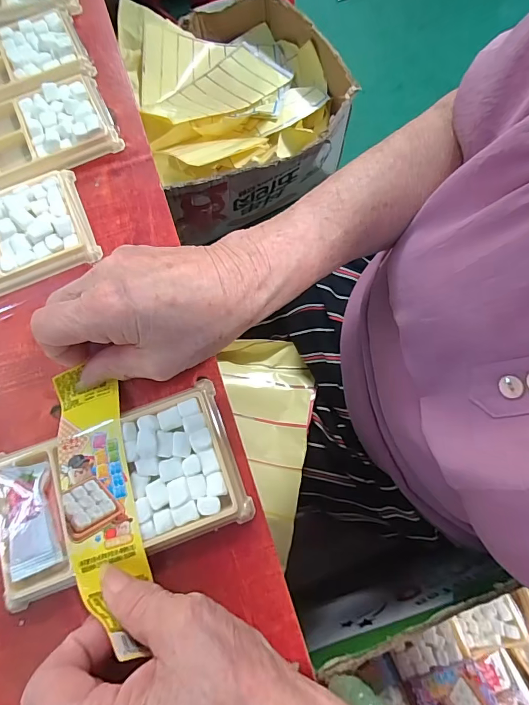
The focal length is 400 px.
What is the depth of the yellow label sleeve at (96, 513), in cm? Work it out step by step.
Edges: (76, 367), (129, 661)
Physical size ≈ 16.4 cm
Apparent size = sqrt((129 - 76)^2 + (661 - 367)^2) = 299 px
Depth = focal length * physical size / apparent size = 400 * 16.4 / 299 = 21.9 cm
